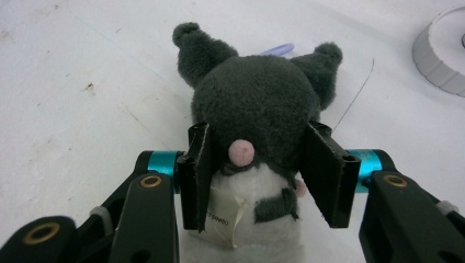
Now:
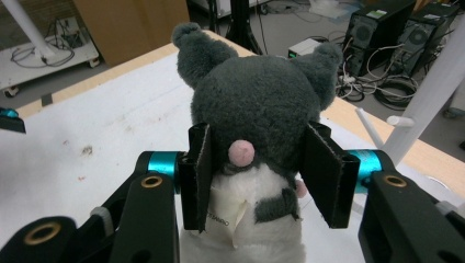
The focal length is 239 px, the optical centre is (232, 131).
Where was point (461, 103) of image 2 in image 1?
out of view
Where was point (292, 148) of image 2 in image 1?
on the gripper
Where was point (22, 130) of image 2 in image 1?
out of view
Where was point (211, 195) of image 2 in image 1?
on the gripper
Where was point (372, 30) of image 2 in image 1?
out of view
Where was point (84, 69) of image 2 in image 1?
out of view
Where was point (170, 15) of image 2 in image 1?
out of view
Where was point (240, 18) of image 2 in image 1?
out of view
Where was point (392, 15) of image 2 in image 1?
out of view
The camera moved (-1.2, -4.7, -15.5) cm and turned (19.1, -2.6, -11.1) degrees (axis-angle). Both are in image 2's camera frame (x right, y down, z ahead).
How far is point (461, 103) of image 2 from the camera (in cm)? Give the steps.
In image 1: out of view, so can't triangulate
Depth by eye ≈ 120.1 cm
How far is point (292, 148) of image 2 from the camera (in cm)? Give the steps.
In image 1: it moves with the camera, so can't triangulate
Depth by eye ≈ 8.3 cm
